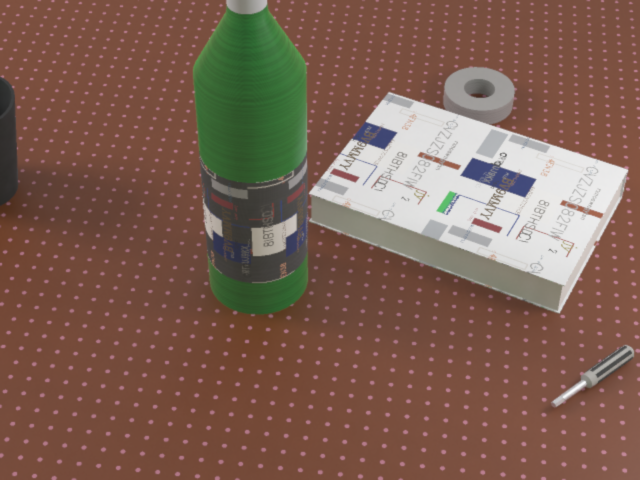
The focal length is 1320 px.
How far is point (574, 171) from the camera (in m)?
1.235
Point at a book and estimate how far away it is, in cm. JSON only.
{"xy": [470, 199], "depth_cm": 120.7}
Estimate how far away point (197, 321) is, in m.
1.148
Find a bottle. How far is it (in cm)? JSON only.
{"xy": [253, 160], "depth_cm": 102.9}
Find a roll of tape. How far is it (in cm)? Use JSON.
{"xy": [479, 84], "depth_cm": 136.7}
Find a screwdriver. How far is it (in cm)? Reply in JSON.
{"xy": [598, 372], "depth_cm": 109.2}
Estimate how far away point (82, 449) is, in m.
1.051
